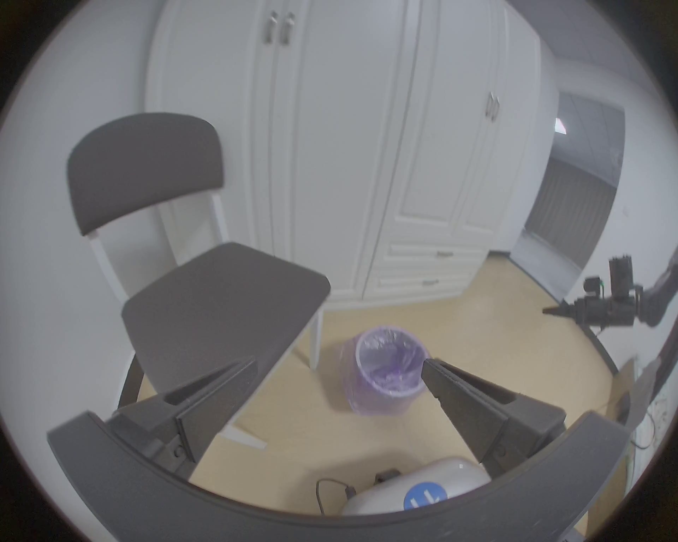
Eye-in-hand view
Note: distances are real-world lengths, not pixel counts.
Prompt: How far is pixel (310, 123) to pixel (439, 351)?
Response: 104.2 cm

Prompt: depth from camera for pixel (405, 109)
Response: 43.2 cm

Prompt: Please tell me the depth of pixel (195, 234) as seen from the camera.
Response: 52.0 cm

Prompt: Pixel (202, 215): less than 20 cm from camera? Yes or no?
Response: no

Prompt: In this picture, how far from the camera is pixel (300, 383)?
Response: 60.2 cm

